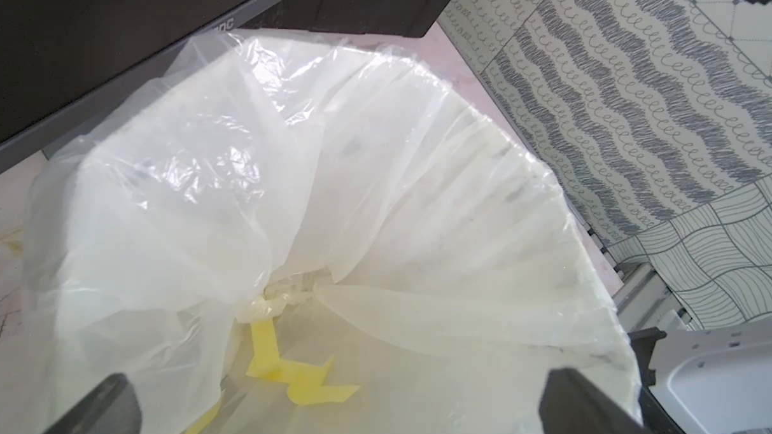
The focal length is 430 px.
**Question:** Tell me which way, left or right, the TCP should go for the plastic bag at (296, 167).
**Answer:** left

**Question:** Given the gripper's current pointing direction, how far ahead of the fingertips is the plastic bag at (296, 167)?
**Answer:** 12.1 cm

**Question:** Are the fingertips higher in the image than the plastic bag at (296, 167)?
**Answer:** no

